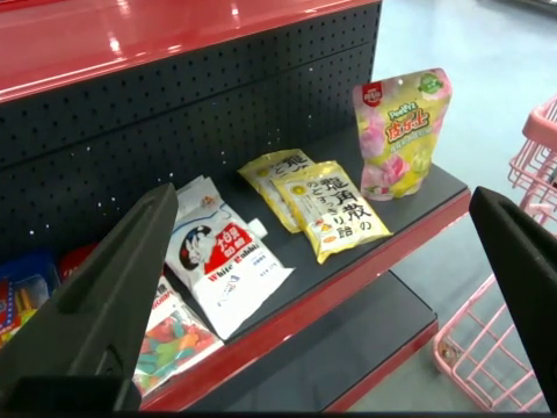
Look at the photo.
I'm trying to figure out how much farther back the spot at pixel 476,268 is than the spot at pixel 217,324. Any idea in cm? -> 58.7 cm
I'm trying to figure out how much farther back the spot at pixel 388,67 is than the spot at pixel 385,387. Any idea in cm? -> 147.8 cm
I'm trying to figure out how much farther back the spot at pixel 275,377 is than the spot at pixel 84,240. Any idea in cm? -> 19.5 cm
